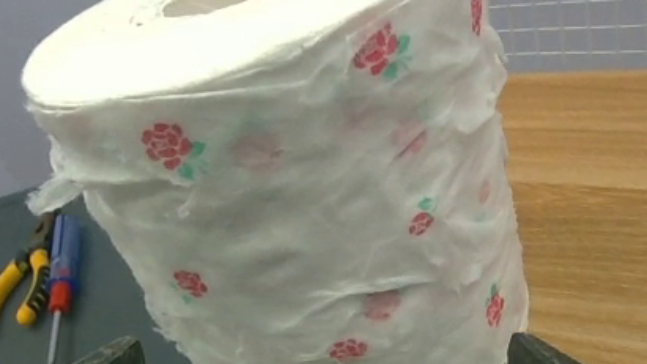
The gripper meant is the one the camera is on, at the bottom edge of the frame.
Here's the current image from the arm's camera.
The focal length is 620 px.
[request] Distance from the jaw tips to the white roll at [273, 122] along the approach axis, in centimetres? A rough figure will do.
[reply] About 1cm.
